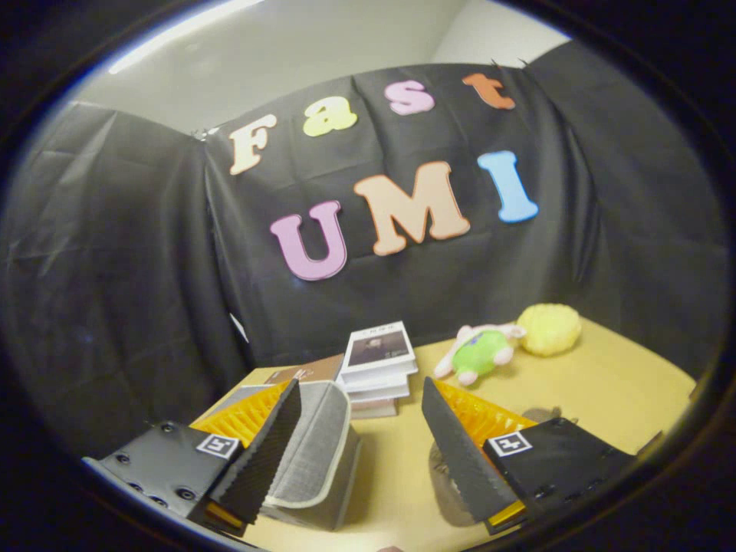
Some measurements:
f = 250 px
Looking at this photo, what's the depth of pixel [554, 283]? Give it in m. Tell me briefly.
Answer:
Depth: 0.773 metres.
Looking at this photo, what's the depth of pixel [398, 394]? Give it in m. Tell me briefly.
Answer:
Depth: 0.462 metres.
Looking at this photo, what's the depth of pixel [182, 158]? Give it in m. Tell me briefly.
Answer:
Depth: 0.825 metres.
